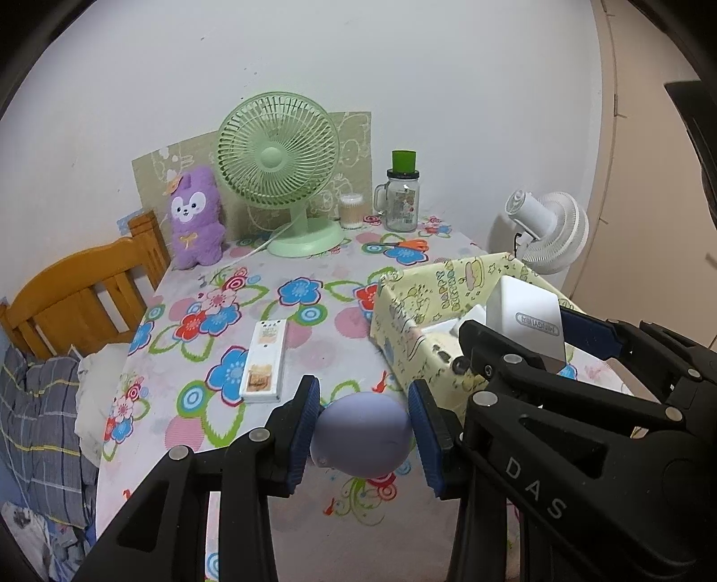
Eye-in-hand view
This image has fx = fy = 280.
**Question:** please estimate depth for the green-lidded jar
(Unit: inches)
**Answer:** 22.1 inches

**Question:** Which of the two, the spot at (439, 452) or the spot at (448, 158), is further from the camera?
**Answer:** the spot at (448, 158)

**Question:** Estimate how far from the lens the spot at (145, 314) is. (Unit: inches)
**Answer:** 16.2 inches

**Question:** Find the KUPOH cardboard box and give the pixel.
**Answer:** I can't see the KUPOH cardboard box here.

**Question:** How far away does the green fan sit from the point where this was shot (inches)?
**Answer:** 14.5 inches

